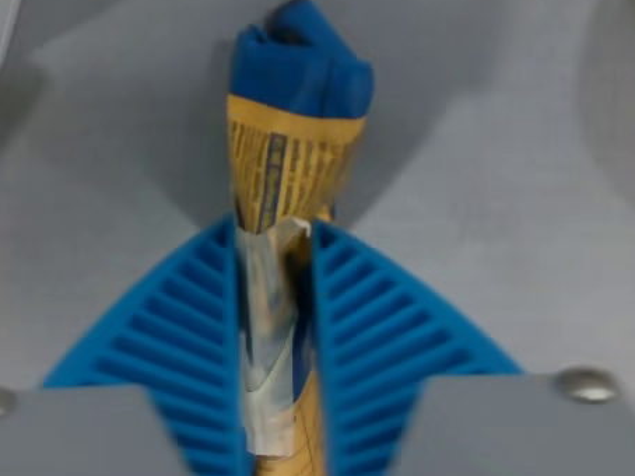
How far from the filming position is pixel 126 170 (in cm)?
19.8

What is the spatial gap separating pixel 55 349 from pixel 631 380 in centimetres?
15.3

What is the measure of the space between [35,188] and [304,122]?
76mm

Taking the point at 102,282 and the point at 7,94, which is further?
the point at 102,282

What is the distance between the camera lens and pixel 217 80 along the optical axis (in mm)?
190

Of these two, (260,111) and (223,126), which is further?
(223,126)

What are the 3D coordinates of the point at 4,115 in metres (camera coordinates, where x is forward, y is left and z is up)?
(0.190, 0.071, 0.028)

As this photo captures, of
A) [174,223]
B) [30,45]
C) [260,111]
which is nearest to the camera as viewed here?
[260,111]

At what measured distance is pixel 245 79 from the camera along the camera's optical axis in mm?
160

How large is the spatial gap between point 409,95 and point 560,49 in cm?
3.4

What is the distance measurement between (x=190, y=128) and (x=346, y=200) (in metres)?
0.041

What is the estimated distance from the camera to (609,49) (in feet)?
0.633

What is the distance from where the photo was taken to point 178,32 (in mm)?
185

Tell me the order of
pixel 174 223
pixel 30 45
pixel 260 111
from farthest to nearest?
pixel 174 223 > pixel 30 45 > pixel 260 111

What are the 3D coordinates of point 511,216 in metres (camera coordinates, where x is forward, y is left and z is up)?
(0.210, -0.047, 0.005)

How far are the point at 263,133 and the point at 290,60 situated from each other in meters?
0.017

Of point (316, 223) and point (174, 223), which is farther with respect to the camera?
point (174, 223)

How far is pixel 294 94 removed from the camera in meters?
0.157

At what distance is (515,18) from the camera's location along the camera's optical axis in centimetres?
18.8

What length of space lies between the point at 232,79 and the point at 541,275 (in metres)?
0.099

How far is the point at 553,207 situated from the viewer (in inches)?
8.24

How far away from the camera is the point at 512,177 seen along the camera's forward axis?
20.5cm

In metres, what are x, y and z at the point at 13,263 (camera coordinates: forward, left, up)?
(0.207, 0.075, -0.006)
